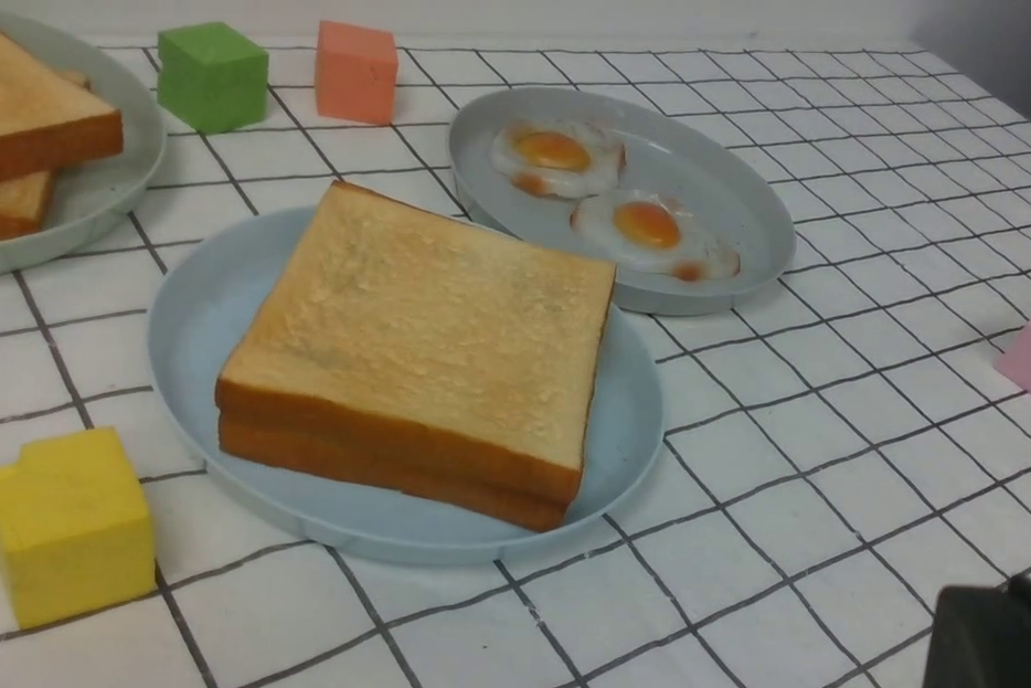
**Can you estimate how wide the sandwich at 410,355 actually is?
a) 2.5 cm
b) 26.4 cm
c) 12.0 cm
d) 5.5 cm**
c

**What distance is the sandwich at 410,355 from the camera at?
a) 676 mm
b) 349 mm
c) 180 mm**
b

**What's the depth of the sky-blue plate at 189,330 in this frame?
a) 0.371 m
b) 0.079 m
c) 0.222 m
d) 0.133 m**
a

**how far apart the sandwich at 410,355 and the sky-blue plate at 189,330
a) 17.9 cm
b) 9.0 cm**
b

